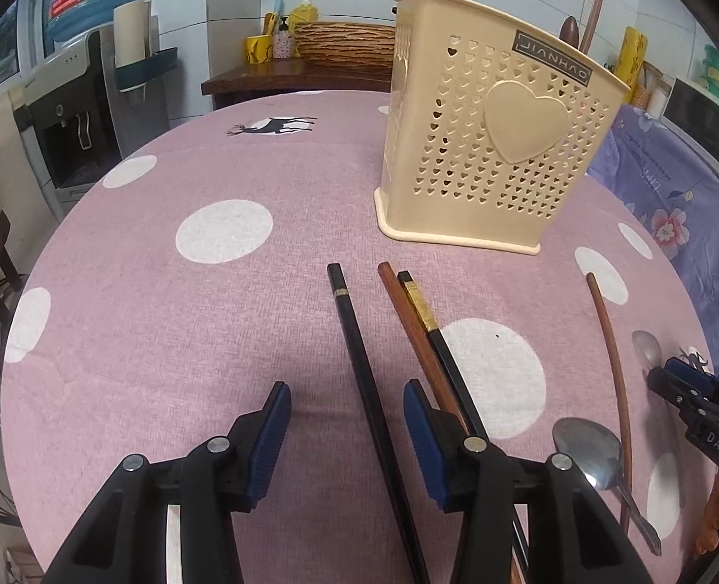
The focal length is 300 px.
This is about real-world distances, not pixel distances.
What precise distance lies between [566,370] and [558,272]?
0.092 m

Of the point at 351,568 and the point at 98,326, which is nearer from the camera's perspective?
the point at 351,568

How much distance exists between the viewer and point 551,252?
220mm

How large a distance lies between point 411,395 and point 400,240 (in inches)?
4.59

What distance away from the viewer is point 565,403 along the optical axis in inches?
5.31

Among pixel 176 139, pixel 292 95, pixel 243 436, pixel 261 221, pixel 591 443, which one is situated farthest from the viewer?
pixel 292 95

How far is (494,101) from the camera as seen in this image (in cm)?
12.1

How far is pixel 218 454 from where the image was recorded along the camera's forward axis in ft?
0.219

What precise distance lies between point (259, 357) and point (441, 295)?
108 millimetres

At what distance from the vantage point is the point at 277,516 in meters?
0.092

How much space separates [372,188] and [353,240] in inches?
2.75

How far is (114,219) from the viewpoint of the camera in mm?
194

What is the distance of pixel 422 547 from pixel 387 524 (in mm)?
20

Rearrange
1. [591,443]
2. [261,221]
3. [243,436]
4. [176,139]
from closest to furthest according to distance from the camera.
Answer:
[243,436], [591,443], [261,221], [176,139]

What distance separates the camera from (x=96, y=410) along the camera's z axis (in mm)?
102

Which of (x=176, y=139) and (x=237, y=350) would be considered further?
(x=176, y=139)

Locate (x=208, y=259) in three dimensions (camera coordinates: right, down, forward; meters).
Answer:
(-0.094, -0.021, 0.173)

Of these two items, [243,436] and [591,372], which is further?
[591,372]

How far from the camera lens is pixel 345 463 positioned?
11.0 centimetres

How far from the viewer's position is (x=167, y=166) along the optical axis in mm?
252

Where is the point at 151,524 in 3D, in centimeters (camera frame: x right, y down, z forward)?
(-5.2, 5.8, 4.5)

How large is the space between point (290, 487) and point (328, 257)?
0.129 meters

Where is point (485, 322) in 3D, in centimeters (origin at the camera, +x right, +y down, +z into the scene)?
(7.4, 1.7, 16.4)
